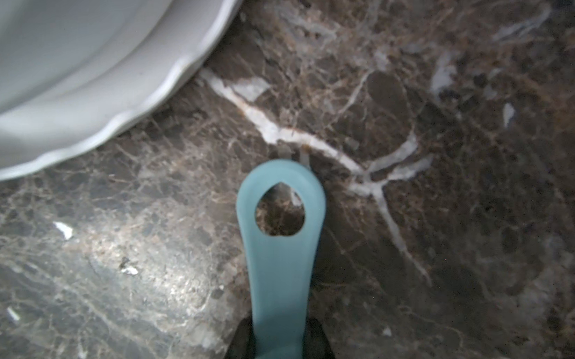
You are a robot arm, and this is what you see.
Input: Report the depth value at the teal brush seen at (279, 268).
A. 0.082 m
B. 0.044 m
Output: A
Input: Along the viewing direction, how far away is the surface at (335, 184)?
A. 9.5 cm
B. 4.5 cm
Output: A
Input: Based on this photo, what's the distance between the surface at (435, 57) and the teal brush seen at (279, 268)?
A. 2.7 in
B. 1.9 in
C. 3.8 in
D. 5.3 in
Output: C
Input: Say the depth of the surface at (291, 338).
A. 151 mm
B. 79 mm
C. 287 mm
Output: B
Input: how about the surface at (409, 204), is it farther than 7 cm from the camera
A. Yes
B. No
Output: A
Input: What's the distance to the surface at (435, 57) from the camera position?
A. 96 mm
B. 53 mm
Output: A
